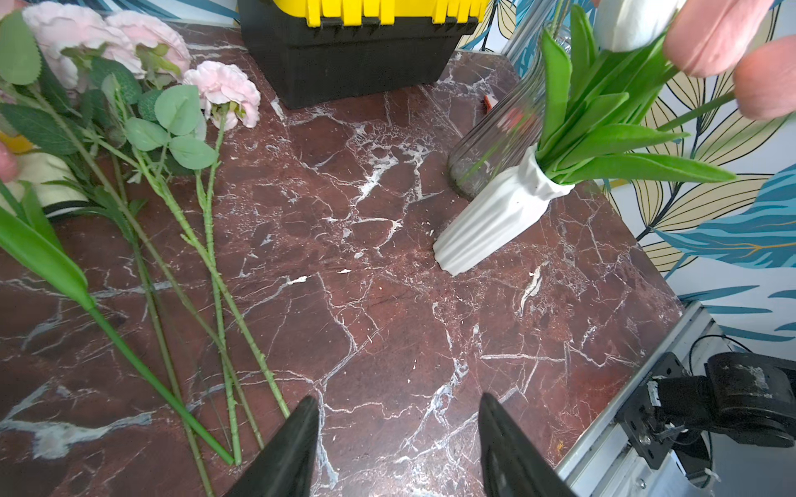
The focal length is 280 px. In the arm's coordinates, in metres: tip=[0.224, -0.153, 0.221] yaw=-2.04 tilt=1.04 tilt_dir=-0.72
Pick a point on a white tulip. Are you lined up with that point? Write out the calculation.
White tulip: at (631, 21)
Where the gripper would land if it went straight down: (311, 412)
Offset right in the picture ≈ 0.092 m
Offset up in the picture ≈ 0.155 m
Picture right, in the arm's axes = (cos(yaw), sin(yaw)) = (cos(-2.04), sin(-2.04)) = (-0.452, -0.892)
Picture up, in the arm's axes = (-sin(yaw), cos(yaw)) = (0.892, -0.452)
Move = offset right × picture right + offset up × picture up = 0.092 × (-0.452, -0.892) + 0.155 × (0.892, -0.452) = (0.097, -0.152) m
Goal = tip + move = (0.224, -0.153) + (0.097, -0.152) = (0.321, -0.305) m
Length of the move = √(0.097² + (-0.152)²) = 0.180 m
Lined up (within 0.02 m)? 0.180 ≥ 0.02, so no
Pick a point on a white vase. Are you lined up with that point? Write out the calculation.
White vase: at (510, 206)
Where the gripper would land if it went straight down: (311, 412)
Offset right in the picture ≈ 0.143 m
Offset up in the picture ≈ 0.163 m
Picture right, in the arm's axes = (cos(yaw), sin(yaw)) = (cos(-2.04), sin(-2.04)) = (-0.452, -0.892)
Picture up, in the arm's axes = (-sin(yaw), cos(yaw)) = (0.892, -0.452)
Move = offset right × picture right + offset up × picture up = 0.143 × (-0.452, -0.892) + 0.163 × (0.892, -0.452) = (0.081, -0.201) m
Goal = tip + move = (0.224, -0.153) + (0.081, -0.201) = (0.305, -0.354) m
Length of the move = √(0.081² + (-0.201)²) = 0.217 m
Lined up (within 0.02 m)? 0.217 ≥ 0.02, so no
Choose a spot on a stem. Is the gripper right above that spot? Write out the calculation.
Stem: at (134, 221)
Where the gripper would land if it went straight down: (311, 412)
Offset right in the picture ≈ -0.172 m
Offset up in the picture ≈ 0.132 m
Picture right, in the arm's axes = (cos(yaw), sin(yaw)) = (cos(-2.04), sin(-2.04)) = (-0.452, -0.892)
Picture up, in the arm's axes = (-sin(yaw), cos(yaw)) = (0.892, -0.452)
Move = offset right × picture right + offset up × picture up = -0.172 × (-0.452, -0.892) + 0.132 × (0.892, -0.452) = (0.195, 0.094) m
Goal = tip + move = (0.224, -0.153) + (0.195, 0.094) = (0.419, -0.059) m
Length of the move = √(0.195² + 0.094²) = 0.216 m
Lined up (within 0.02 m)? 0.216 ≥ 0.02, so no
